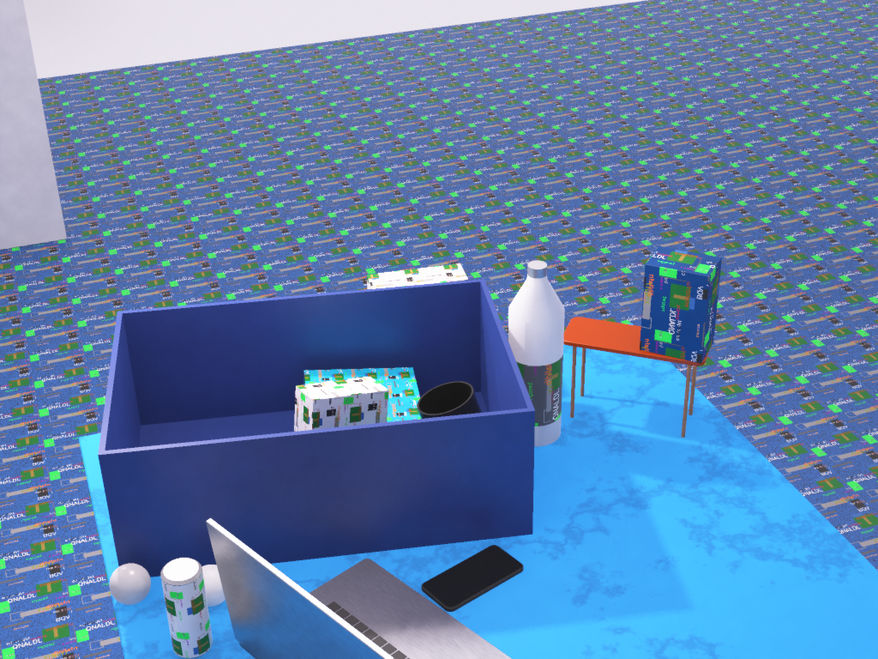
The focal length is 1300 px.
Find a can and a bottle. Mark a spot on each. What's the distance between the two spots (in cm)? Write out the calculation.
Can: at (187, 607), depth ≈ 167.1 cm
Bottle: at (539, 348), depth ≈ 202.6 cm
Gap across the image ≈ 58.3 cm
Depth gap = 202.6 - 167.1 = 35.5 cm
Total distance = √(gap across the image² + depth gap²) = √(58.3² + 35.5²) = 68.3 cm
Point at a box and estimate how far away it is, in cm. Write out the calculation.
Location: (680, 304)
Edges: (673, 357), (684, 251)
Span in pixels = √((684 - 673)² + (357 - 251)²) = 107 px
Physical span ≈ 16.9 cm
Depth = focal length × physical span / span in pixels = 1300 × 16.9 / 107 = 205.3 cm
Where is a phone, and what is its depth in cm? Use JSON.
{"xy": [472, 577], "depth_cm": 183.3}
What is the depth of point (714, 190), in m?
4.848
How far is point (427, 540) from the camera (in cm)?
190.2
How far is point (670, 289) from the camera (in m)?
2.007
